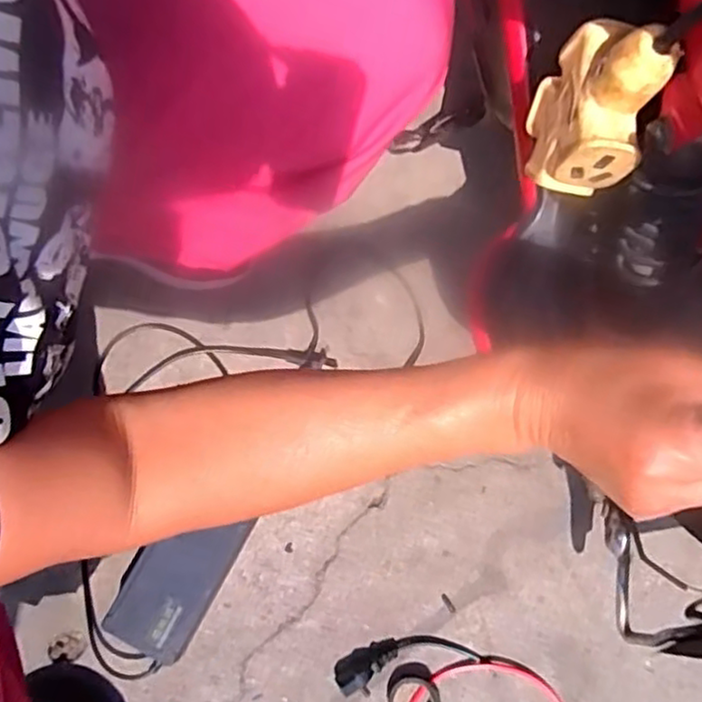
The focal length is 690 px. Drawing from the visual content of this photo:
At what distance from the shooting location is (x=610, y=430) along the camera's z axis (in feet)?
0.953

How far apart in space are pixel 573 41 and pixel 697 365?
0.745 ft

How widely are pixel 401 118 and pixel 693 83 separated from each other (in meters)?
0.180

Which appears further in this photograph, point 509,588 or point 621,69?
point 509,588

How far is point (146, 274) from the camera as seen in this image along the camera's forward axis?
0.763m

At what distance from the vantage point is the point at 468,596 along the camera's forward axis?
713mm

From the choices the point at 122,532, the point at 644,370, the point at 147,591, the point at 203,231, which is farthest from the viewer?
the point at 147,591

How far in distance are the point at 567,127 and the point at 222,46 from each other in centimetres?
21.4

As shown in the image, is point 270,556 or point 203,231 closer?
point 203,231

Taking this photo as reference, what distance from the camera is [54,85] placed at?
0.273 m

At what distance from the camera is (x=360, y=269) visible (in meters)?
0.791

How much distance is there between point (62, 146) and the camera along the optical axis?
287 mm

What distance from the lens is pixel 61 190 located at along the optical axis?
0.295 metres

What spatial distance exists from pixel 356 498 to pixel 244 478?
395mm

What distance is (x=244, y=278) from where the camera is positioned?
78.4 centimetres

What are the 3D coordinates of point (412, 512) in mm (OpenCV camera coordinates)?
(67, 174, 734)

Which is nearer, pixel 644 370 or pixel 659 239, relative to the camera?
pixel 644 370

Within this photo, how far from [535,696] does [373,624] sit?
0.182 metres

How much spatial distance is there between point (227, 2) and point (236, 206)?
0.141 meters

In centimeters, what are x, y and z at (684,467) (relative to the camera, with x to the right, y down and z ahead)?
(13.3, 4.7, 27.3)

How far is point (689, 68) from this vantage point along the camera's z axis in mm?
375

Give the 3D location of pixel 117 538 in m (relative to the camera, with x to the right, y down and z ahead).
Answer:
(-0.120, 0.096, 0.348)

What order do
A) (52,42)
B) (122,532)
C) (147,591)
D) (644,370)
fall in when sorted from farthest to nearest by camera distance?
1. (147,591)
2. (122,532)
3. (644,370)
4. (52,42)
